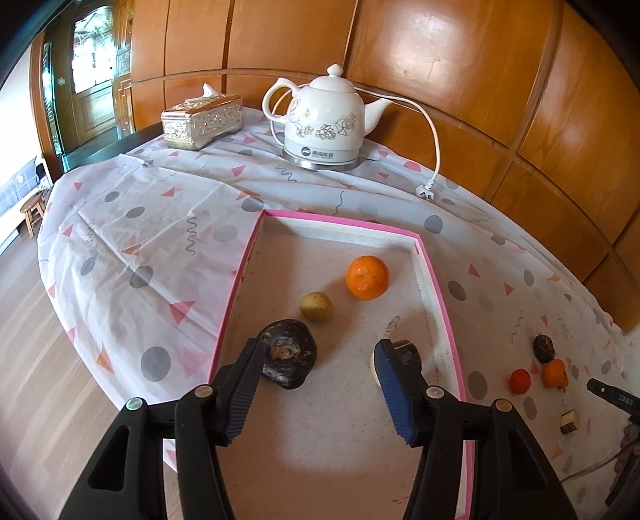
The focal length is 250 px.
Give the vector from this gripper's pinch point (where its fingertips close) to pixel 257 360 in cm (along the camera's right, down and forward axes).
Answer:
(-2.7, 0.2, -2.6)

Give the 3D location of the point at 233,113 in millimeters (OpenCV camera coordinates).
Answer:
(-197, -381, 451)

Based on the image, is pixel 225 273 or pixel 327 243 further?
pixel 327 243

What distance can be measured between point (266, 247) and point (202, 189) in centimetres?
16.1

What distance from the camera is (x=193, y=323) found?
191mm

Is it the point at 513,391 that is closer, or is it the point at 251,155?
the point at 513,391

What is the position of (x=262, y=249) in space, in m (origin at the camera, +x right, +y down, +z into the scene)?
(-0.059, -0.031, 0.255)

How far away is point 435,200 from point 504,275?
19.1cm

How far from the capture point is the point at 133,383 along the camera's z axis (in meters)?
0.154

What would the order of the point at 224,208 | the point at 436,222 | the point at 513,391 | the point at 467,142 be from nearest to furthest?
the point at 513,391, the point at 224,208, the point at 436,222, the point at 467,142

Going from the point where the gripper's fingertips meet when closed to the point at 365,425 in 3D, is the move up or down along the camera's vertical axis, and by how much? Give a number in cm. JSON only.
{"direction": "down", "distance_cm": 7.5}

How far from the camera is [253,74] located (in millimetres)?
471

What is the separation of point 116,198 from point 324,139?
0.369 metres

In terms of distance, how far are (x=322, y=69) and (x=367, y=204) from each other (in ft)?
1.228

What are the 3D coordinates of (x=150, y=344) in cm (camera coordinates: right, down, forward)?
(-14.4, 5.7, 17.0)

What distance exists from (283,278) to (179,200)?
21.2 cm

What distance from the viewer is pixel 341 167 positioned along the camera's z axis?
413mm

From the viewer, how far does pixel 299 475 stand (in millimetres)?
128

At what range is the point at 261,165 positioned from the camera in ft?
1.232

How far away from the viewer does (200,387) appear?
0.244ft

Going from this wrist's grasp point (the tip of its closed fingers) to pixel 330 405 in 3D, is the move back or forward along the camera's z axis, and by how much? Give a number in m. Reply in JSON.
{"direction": "forward", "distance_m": 0.036}

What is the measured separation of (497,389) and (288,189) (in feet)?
1.210

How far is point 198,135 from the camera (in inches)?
15.93

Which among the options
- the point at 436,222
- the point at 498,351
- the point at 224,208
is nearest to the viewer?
the point at 498,351

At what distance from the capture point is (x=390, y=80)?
35.9cm

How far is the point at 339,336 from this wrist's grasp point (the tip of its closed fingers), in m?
0.078

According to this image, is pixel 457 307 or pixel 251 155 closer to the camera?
pixel 457 307
